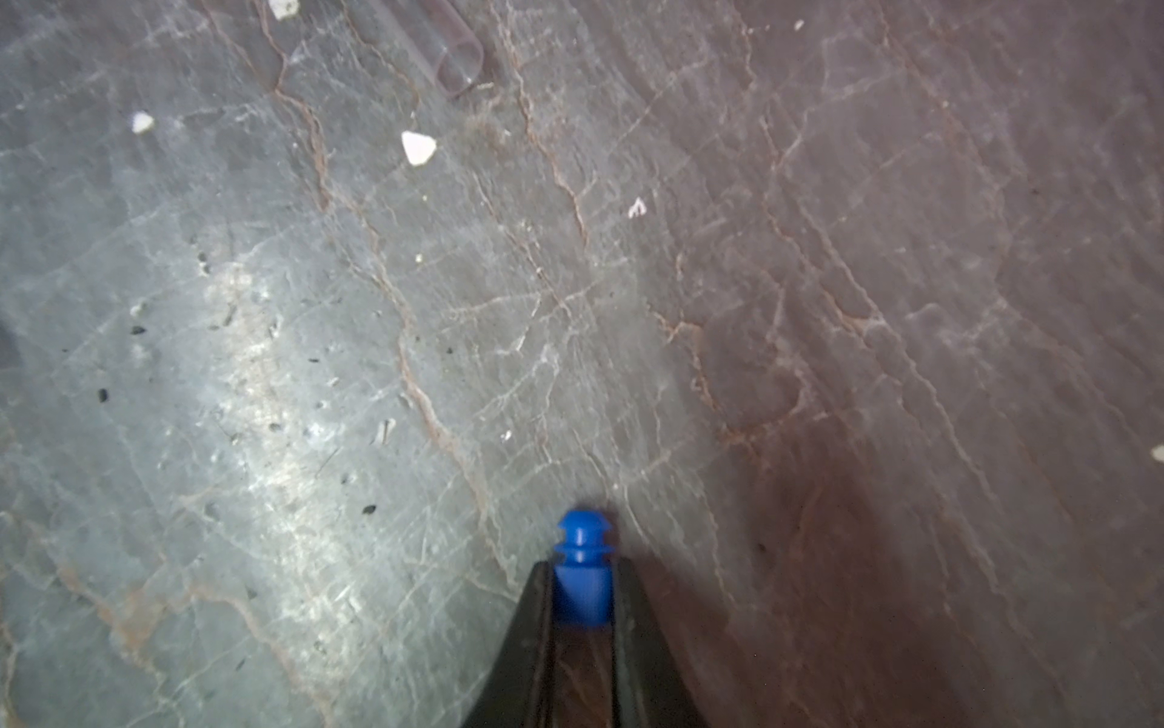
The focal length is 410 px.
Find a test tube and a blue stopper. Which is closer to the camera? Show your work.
Test tube: at (438, 39), depth ≈ 11.1 cm
Blue stopper: at (584, 587), depth ≈ 8.8 cm
Compare the depths: 8.8 < 11.1
Closer to the camera: blue stopper
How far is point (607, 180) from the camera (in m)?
0.11
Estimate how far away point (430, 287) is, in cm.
10.3
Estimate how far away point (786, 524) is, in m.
0.11
